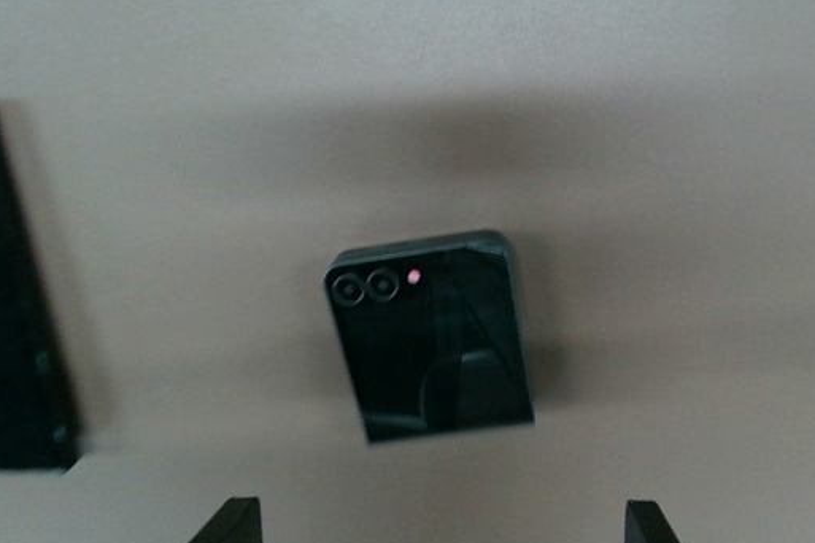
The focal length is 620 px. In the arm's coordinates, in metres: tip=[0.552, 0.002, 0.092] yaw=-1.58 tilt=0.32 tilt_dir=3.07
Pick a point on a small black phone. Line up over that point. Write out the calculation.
Small black phone: at (426, 318)
Going straight down, the gripper lands at: (458, 369)
Error right in the picture: about -0.011 m
Error up in the picture: about 0.021 m
Picture right, in the arm's axes = (cos(yaw), sin(yaw)) = (cos(-1.58), sin(-1.58)) = (-0.009, -1.000)
Picture up, in the arm's axes = (-sin(yaw), cos(yaw)) = (1.000, -0.009)
Move = error right * picture right + error up * picture up = -0.011 * (-0.009, -1.000) + 0.021 * (1.000, -0.009) = (0.021, 0.011) m
New position = tip + move = (0.552, 0.002) + (0.021, 0.011) = (0.573, 0.013) m
Length of the move = sqrt(0.021^2 + 0.011^2) = 0.024 m
Already lined up (within 0.02 m)? 0.024 >= 0.02, so no
